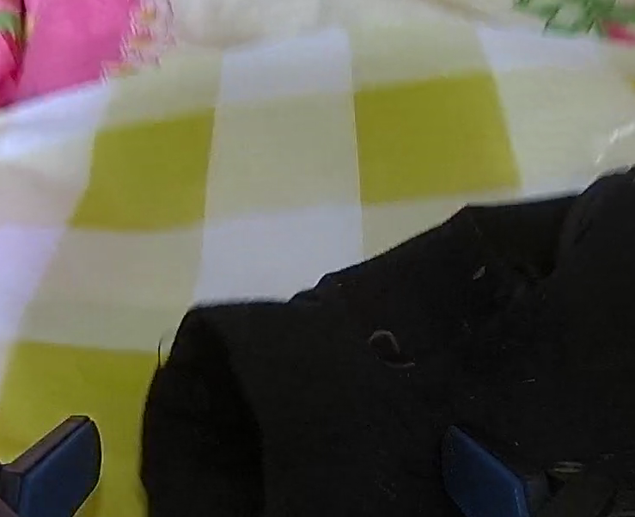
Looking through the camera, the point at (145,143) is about 25.0 centimetres away.
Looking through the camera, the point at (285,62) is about 26.2 centimetres away.
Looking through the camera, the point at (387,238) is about 19.9 centimetres away.
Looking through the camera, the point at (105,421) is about 16.8 centimetres away.
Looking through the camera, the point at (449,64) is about 24.0 centimetres away.
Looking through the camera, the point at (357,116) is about 23.5 centimetres away.
